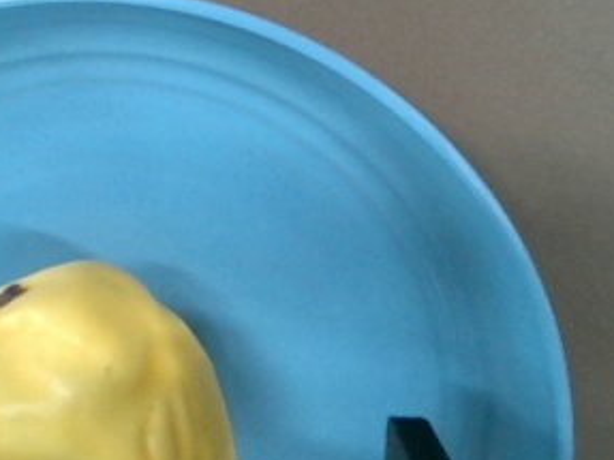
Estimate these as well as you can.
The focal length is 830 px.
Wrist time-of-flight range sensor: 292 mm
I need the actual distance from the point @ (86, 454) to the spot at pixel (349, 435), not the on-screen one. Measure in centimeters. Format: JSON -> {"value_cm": 7.1}
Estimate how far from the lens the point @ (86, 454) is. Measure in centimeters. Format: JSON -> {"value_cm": 14.6}
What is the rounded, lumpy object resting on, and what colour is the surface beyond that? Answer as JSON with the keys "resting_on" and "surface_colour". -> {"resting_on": "blue dish", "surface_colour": "brown"}
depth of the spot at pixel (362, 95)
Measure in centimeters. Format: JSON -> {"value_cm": 16.4}
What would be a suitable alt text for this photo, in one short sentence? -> A shiny yellow, fruit-like object sits on a round blue dish.
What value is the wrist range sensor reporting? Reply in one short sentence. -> The wrist range sensor reads 292 mm.
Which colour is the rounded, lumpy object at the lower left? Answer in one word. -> Yellow
